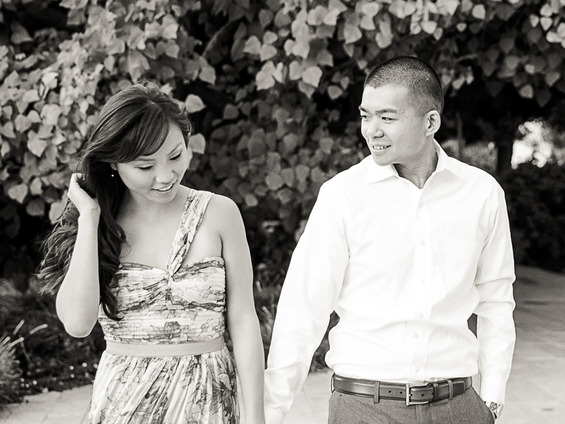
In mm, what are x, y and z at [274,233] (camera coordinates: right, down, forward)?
(-63, 183, 8347)

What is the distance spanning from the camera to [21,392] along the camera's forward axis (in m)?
6.68

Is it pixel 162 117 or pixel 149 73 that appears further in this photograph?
pixel 149 73

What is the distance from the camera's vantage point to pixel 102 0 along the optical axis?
7293mm

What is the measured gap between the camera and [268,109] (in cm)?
729

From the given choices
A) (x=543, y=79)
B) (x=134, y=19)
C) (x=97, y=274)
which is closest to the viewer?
(x=97, y=274)

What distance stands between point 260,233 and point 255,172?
1337 mm

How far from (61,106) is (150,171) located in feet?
14.4

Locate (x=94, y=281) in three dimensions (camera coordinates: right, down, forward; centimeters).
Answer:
(-46, 17, 249)

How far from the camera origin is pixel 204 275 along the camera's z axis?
2.59 meters

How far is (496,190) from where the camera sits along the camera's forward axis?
267 cm

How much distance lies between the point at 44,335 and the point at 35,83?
2057 millimetres

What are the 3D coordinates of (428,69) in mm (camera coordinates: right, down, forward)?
(384, -376, 2575)

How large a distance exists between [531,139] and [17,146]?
2643cm

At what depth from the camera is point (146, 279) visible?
2.59 m

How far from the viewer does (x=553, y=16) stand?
25.3ft

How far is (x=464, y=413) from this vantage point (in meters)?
2.50

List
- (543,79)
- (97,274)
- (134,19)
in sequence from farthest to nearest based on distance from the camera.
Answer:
(543,79) > (134,19) > (97,274)

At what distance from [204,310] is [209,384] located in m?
0.19

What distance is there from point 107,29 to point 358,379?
15.5ft

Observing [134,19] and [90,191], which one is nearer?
[90,191]

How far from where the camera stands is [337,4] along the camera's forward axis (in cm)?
675

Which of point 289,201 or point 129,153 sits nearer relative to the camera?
point 129,153
